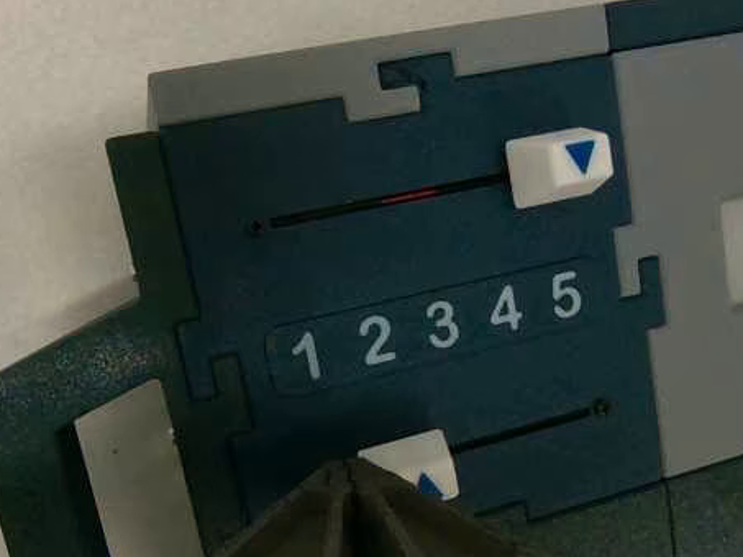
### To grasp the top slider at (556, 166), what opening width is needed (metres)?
0.013 m

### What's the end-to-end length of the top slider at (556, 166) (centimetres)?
2.0 cm

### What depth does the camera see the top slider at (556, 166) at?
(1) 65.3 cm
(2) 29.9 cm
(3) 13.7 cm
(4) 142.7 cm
3

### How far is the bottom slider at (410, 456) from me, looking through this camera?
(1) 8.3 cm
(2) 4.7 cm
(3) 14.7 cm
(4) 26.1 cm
3

